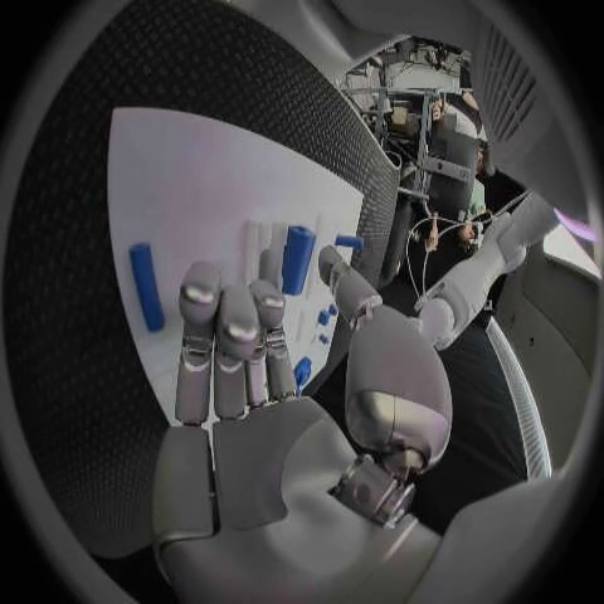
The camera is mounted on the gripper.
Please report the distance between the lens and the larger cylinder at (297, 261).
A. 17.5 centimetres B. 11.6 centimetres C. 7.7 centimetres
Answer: A
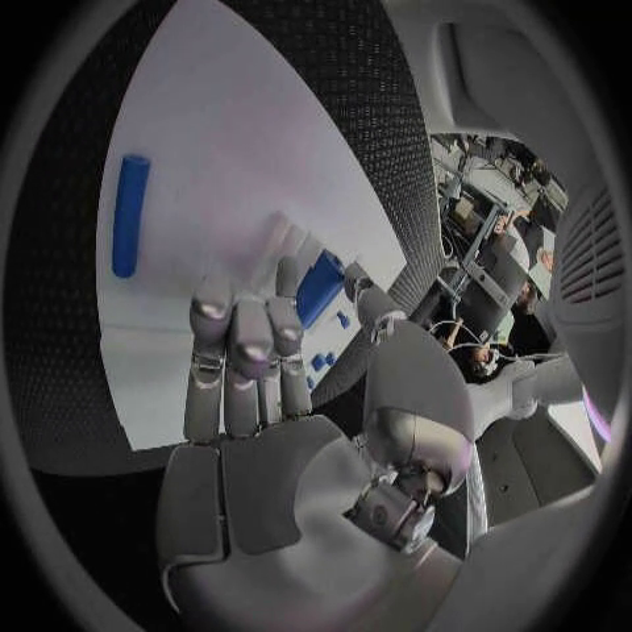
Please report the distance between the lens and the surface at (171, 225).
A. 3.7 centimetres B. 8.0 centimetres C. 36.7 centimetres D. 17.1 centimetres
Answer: B
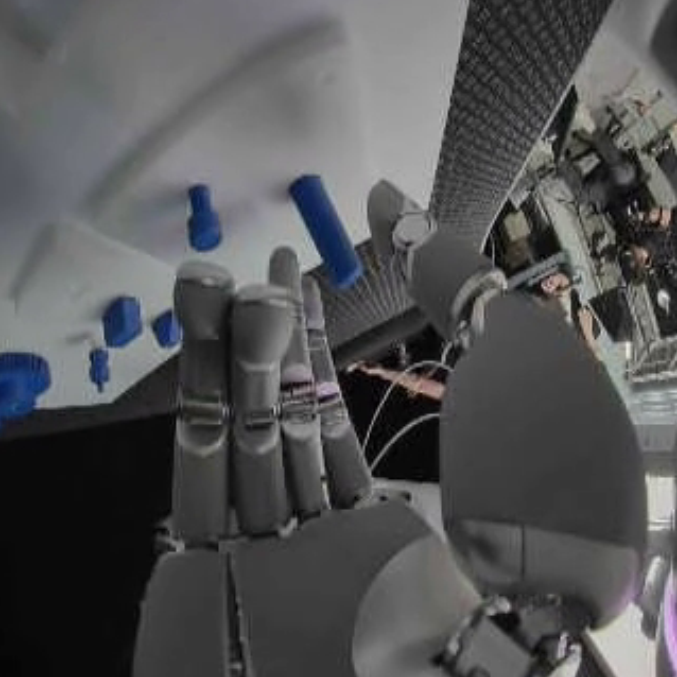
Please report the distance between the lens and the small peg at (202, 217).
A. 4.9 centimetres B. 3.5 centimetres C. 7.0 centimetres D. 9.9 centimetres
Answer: D
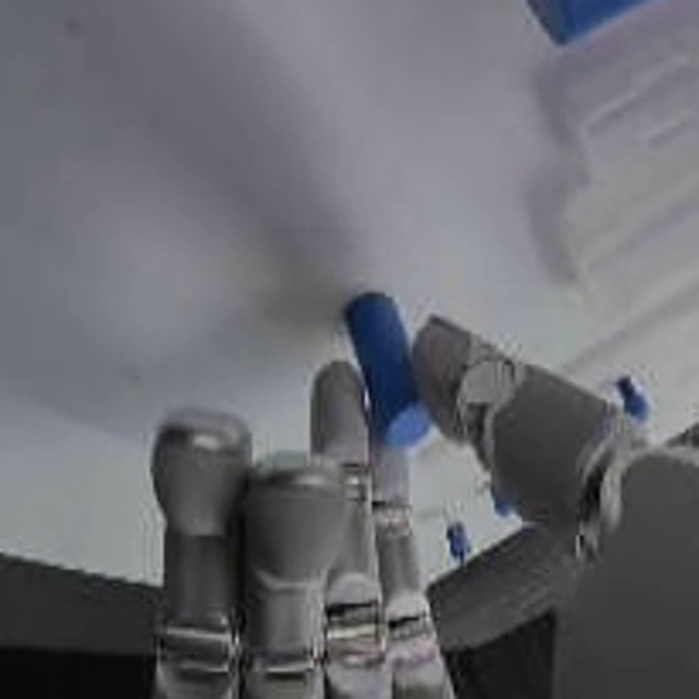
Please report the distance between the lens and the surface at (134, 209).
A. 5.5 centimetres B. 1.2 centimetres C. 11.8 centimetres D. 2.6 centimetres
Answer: C
